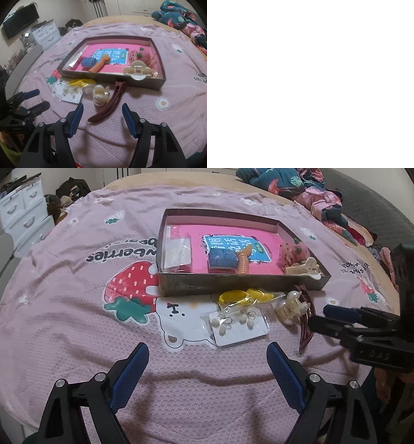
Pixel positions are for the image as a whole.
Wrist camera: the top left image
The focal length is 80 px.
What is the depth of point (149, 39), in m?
0.24
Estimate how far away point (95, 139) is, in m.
0.12
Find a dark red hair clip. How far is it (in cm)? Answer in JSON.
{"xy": [110, 102], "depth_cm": 14.0}
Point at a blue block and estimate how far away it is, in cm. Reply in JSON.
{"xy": [88, 62], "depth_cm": 22.3}
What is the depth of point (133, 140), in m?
0.11
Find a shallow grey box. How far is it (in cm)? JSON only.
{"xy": [108, 79], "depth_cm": 17.5}
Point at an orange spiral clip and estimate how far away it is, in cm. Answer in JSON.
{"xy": [99, 65], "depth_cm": 22.2}
